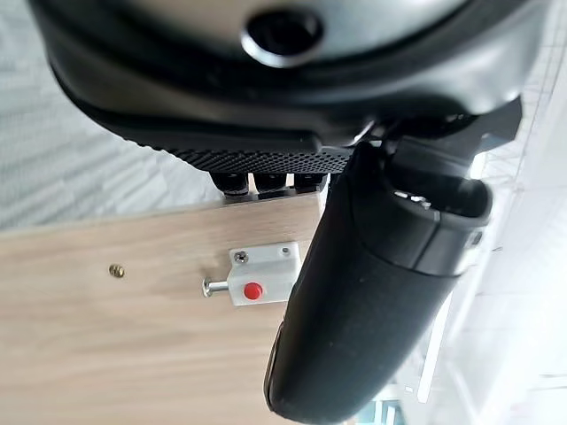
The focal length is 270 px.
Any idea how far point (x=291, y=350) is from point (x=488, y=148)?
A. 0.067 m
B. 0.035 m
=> A
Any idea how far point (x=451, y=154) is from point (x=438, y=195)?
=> 0.008 m
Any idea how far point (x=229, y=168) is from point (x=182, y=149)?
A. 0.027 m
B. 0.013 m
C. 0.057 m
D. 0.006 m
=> A
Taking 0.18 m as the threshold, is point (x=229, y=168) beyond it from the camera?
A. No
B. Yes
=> A
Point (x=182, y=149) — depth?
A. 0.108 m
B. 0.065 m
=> B
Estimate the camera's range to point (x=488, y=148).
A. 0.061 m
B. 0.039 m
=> A
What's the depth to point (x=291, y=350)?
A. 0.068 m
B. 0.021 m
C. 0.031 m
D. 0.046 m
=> A
